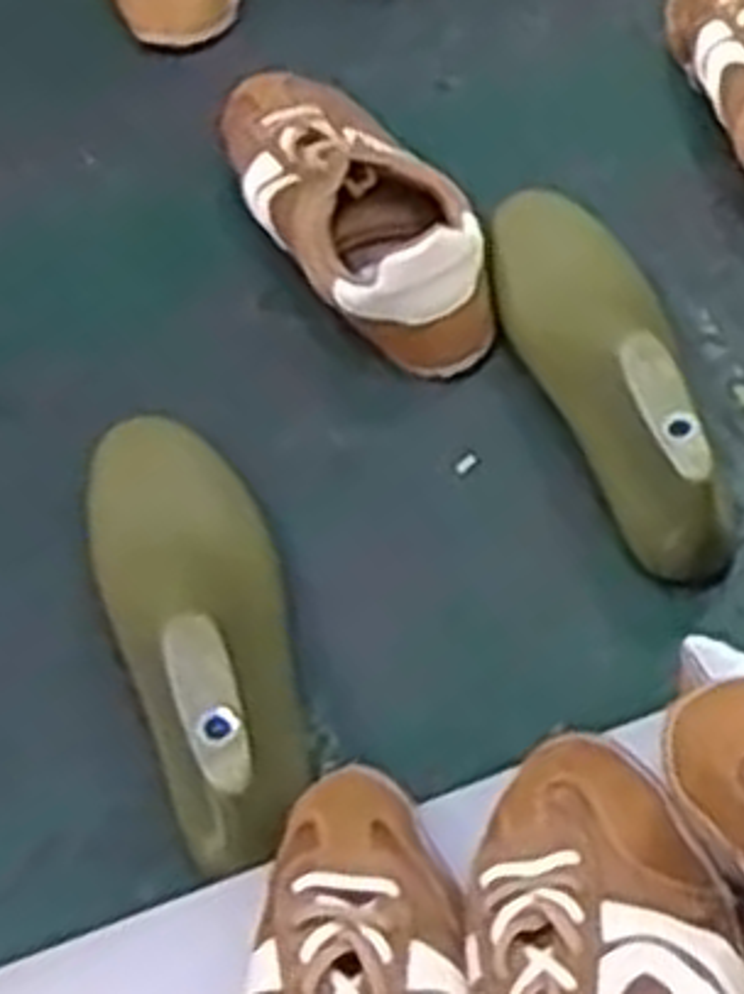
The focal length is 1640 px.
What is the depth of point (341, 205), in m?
0.861
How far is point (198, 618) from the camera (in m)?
0.701
